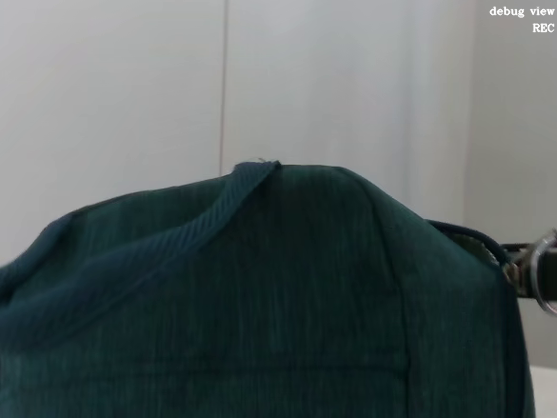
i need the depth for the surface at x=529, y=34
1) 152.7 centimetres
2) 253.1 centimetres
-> 1
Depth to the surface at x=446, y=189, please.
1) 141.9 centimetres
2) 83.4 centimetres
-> 1
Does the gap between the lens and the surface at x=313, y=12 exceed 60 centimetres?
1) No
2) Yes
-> 2
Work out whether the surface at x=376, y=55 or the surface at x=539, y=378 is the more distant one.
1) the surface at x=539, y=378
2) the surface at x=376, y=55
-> 2
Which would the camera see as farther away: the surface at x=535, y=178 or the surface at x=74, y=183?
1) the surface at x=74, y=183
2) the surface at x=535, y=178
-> 2
